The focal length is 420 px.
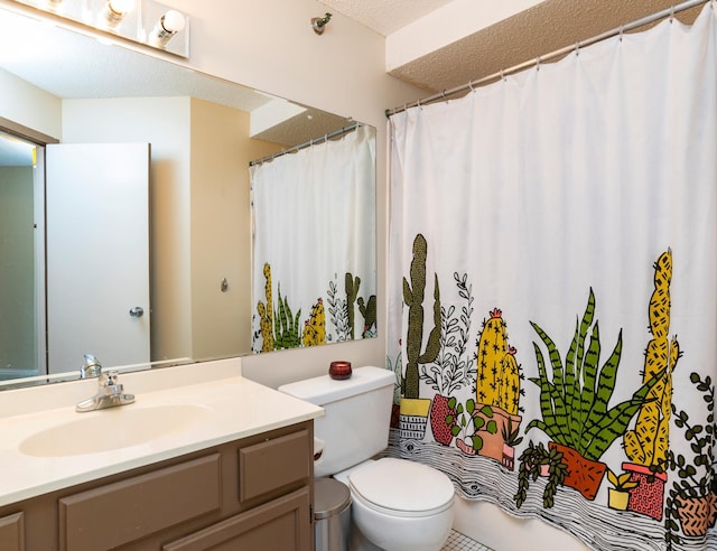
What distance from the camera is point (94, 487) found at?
88cm

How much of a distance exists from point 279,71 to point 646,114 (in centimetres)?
138

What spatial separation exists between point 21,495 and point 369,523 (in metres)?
1.10

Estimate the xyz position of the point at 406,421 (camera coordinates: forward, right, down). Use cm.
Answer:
(209, 24, 73)

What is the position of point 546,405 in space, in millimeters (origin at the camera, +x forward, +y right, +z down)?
(1646, 742, 516)

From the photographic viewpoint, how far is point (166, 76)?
145cm

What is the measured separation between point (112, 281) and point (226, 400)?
0.55 metres

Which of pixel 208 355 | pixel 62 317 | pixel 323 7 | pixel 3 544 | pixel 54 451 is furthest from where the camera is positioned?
pixel 323 7

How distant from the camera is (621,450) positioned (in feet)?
4.78

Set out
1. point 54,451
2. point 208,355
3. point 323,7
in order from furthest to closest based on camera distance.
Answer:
point 323,7 > point 208,355 > point 54,451

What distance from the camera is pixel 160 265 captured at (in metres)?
1.47

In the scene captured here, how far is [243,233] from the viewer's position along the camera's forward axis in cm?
165

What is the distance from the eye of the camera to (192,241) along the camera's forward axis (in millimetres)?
1538

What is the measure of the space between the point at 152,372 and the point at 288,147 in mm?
1051

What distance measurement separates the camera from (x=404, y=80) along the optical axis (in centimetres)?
228

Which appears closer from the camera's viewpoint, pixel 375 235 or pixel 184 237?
pixel 184 237

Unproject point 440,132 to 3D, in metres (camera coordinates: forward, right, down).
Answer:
(2.01, 0.40, -0.69)

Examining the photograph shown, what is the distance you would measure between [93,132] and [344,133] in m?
1.07

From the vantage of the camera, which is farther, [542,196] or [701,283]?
[542,196]

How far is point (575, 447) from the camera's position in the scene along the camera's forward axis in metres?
1.57

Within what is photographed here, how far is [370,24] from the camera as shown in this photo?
2.04 m

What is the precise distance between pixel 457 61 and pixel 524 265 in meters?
1.09

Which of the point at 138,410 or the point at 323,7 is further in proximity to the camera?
the point at 323,7
